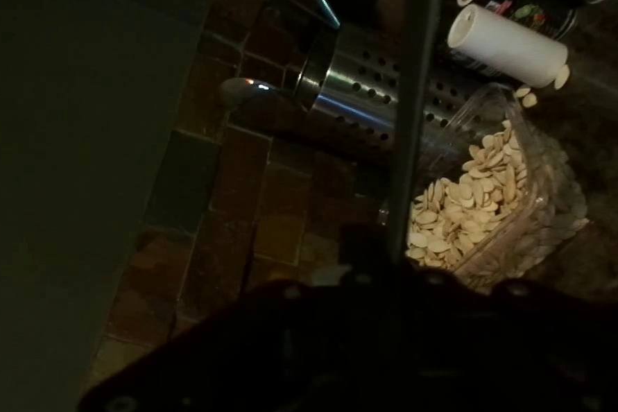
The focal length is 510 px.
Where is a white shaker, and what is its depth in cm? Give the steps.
Location: (510, 45)
Endpoints: (453, 21), (559, 71)
Size in the image = sqrt((559 - 453)**2 + (71 - 21)**2) = 117 px
Actual size ~ 9.8 cm
Distance from the camera = focal length * actual size / size in the image = 510 * 9.8 / 117 = 42.7 cm
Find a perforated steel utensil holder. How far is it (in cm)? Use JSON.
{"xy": [358, 92], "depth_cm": 45.0}
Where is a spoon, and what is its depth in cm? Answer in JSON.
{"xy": [247, 91], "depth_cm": 44.4}
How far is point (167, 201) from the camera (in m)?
0.448
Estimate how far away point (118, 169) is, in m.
0.448
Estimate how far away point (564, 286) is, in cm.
35.7
